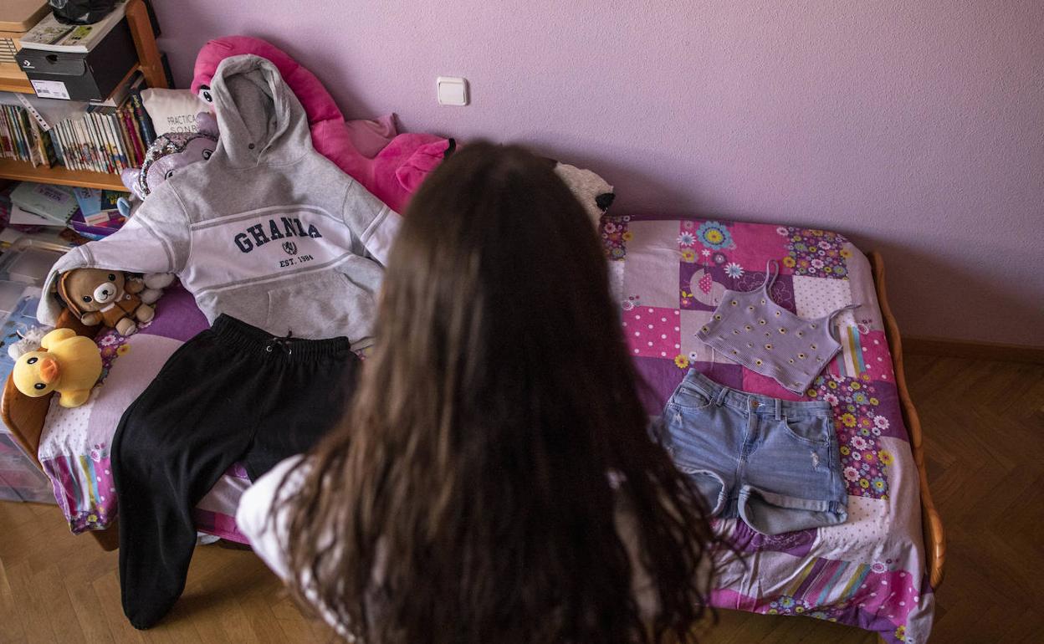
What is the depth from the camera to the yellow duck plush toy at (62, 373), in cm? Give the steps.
Opposite edges: (12, 370), (103, 370)
Real size across the line of sight ≈ 18.6 cm
Size in pixels = 103 − 12 = 91 px
Focal length ≈ 770 px
Distance from the camera = focal length × real size ÷ size in pixels = 770 × 18.6 ÷ 91 = 157.4 cm
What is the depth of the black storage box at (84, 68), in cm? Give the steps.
Opposite edges: (30, 83), (137, 52)
Real size across the line of sight ≈ 25.3 cm
Size in pixels = √((137 − 30)² + (83 − 52)²) = 111 px
Distance from the camera = focal length × real size ÷ size in pixels = 770 × 25.3 ÷ 111 = 175.5 cm
